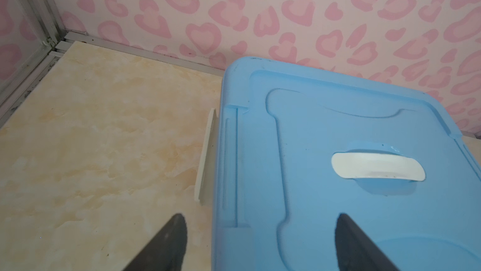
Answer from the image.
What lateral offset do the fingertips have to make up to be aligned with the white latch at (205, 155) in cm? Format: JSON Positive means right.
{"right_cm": -4.9}
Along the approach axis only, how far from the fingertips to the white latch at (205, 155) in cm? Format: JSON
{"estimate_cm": 10.2}
